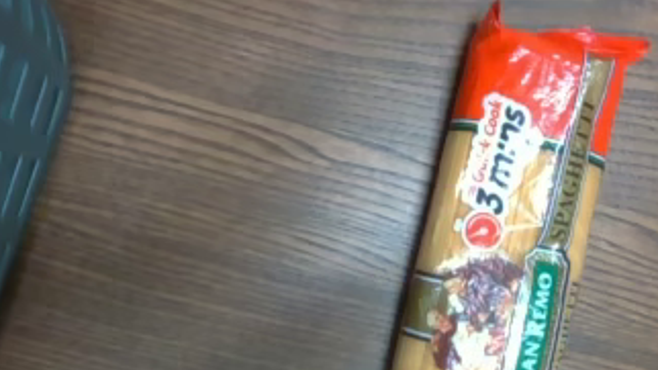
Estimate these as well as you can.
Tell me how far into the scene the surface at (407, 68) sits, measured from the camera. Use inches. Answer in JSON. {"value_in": 13.7}
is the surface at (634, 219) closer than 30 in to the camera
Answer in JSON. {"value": true}
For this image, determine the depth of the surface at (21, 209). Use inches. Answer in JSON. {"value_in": 12.5}
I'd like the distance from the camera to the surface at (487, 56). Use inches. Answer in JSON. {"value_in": 12.5}
